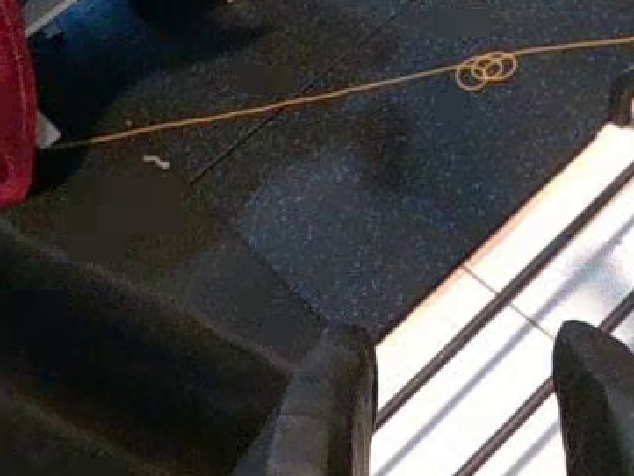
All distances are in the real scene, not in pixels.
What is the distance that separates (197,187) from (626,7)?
0.693m

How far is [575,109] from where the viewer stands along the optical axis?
3.114 ft

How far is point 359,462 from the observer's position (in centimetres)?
7.5

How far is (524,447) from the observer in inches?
29.86

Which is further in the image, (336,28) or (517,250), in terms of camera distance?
(336,28)

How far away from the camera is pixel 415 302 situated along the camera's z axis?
34.76 inches

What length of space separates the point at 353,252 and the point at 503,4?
0.481 meters

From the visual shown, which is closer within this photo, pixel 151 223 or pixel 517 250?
pixel 517 250

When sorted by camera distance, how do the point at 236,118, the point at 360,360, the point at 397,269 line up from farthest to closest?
the point at 236,118 > the point at 397,269 > the point at 360,360

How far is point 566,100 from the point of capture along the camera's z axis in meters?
0.962

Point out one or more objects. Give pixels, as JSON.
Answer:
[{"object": "orange cord", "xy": [369, 85]}]

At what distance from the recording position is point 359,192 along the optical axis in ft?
3.296

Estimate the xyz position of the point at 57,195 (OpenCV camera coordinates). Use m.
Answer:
(-0.412, -0.066, 1.214)

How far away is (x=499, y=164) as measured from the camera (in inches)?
37.24

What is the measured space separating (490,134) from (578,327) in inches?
36.12

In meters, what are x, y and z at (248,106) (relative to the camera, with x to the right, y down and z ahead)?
(-0.107, -0.210, 1.178)

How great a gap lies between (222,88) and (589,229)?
0.656 meters

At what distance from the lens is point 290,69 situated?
1.193 meters
